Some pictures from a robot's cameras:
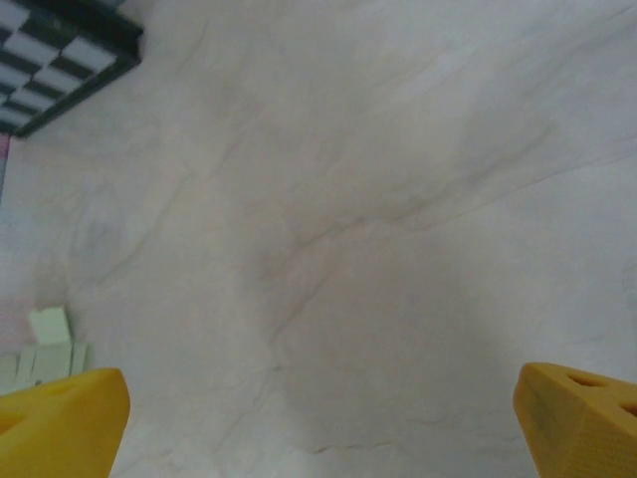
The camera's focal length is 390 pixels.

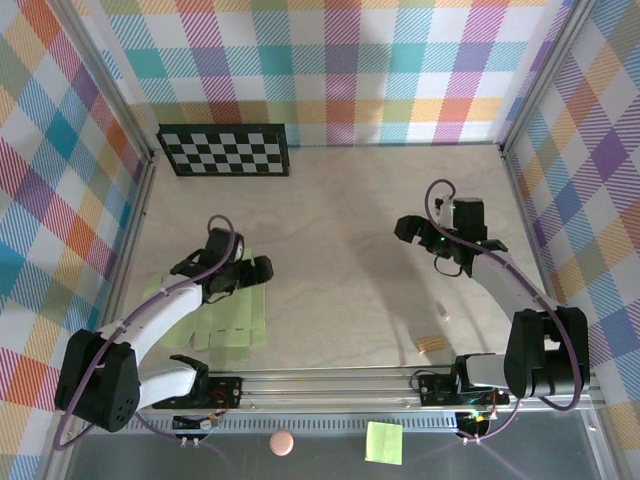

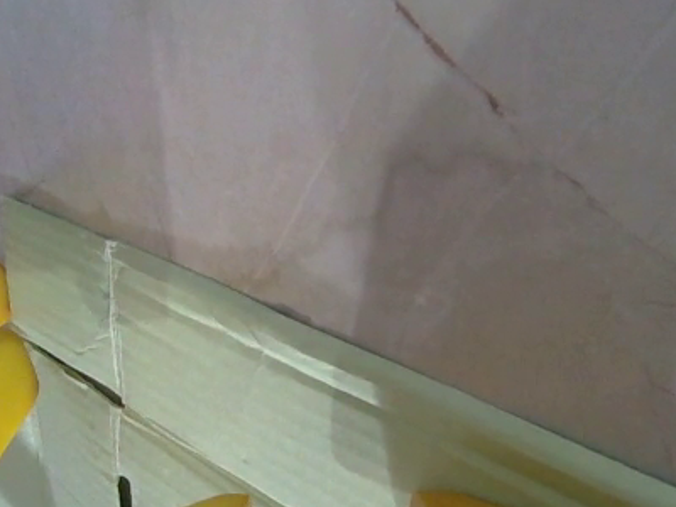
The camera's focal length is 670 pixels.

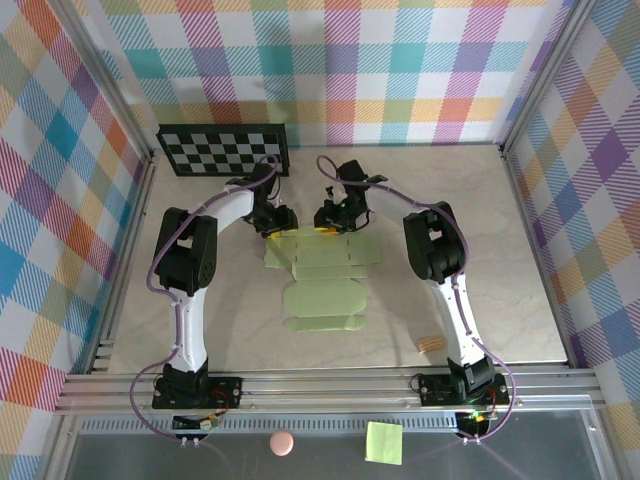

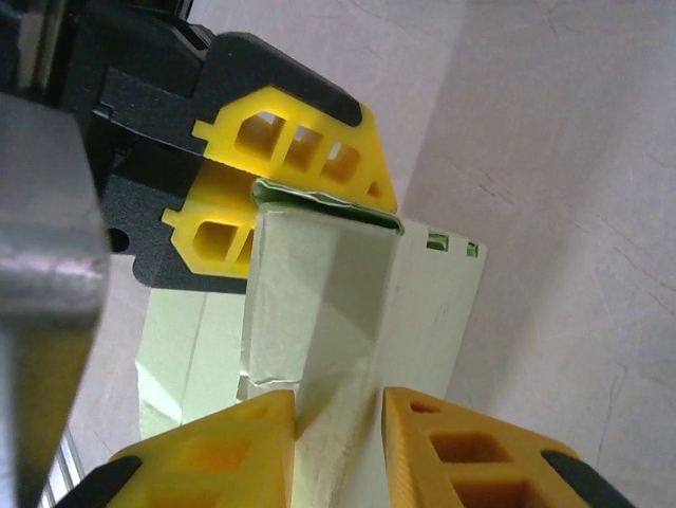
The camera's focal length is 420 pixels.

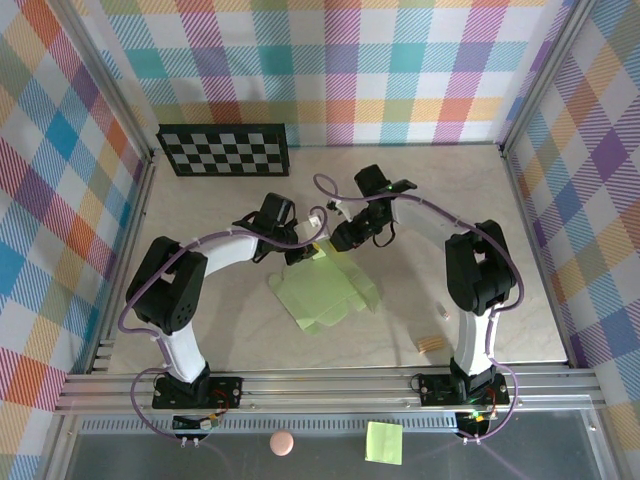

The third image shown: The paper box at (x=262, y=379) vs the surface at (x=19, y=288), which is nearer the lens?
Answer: The paper box at (x=262, y=379).
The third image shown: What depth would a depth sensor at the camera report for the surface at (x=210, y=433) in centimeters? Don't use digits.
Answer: Twelve centimetres.
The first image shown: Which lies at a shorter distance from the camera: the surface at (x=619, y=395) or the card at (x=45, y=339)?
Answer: The surface at (x=619, y=395).
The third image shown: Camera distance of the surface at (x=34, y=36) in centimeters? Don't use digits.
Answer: Thirteen centimetres.
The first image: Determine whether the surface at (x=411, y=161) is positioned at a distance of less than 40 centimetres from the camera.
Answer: Yes.
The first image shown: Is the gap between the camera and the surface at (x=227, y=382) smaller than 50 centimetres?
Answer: Yes.
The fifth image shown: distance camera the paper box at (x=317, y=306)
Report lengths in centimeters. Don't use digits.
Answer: Nine centimetres.
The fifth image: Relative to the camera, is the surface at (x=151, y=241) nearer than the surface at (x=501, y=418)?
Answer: Yes.
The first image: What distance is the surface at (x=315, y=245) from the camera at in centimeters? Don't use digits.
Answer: Twenty-five centimetres.
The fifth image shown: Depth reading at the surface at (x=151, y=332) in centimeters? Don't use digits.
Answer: Twenty-seven centimetres.
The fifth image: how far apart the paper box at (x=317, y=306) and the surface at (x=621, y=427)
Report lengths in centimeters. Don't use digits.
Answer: Thirteen centimetres.
